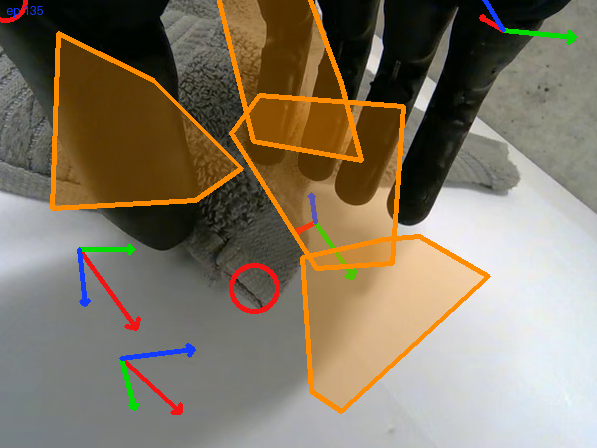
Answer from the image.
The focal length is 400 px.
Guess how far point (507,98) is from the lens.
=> 0.557 m.
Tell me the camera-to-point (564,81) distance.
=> 0.516 m.
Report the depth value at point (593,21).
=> 0.488 m.
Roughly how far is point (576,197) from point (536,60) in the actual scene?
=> 0.189 m.
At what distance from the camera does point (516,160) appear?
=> 0.518 m.
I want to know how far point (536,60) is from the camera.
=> 0.528 m.
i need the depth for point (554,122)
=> 0.533 m.
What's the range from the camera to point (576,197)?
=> 0.532 m.
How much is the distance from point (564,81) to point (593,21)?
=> 0.069 m.
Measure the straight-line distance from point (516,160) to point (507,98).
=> 0.102 m.
